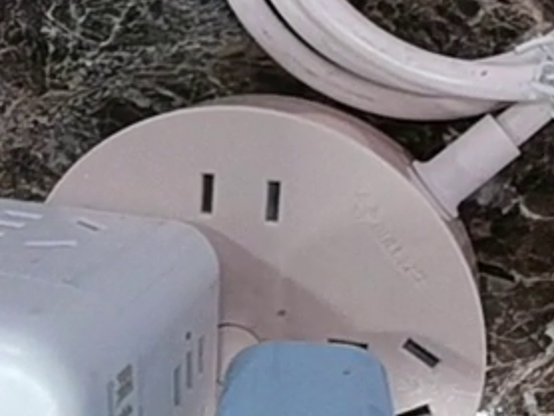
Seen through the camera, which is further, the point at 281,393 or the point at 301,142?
the point at 301,142

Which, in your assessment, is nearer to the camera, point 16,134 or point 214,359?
point 214,359

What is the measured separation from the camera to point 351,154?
12.1cm

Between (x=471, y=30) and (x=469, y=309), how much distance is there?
59 mm

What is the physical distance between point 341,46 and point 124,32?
0.055 metres

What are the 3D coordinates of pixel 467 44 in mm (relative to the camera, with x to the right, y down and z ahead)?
(40, -35, 139)

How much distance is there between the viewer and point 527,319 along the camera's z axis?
0.149m

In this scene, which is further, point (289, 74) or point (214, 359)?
point (289, 74)

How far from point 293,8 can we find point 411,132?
0.037 metres

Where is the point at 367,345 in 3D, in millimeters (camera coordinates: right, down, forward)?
(17, 26, 128)

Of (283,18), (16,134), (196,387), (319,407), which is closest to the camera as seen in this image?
(319,407)

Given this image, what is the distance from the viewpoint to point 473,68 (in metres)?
0.122

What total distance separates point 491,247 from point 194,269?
7.0cm

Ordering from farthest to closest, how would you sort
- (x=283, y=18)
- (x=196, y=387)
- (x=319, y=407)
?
(x=283, y=18), (x=196, y=387), (x=319, y=407)

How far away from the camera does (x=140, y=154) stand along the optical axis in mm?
129

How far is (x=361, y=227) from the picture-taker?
4.84 inches

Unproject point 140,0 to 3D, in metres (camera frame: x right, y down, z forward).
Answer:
(-0.032, -0.048, 0.153)

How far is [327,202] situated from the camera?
0.123 meters

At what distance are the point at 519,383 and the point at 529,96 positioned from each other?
0.072 metres

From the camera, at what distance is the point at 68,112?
0.162m

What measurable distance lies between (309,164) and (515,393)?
0.079m

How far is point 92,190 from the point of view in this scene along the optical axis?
133 millimetres

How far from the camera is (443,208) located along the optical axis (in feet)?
0.414
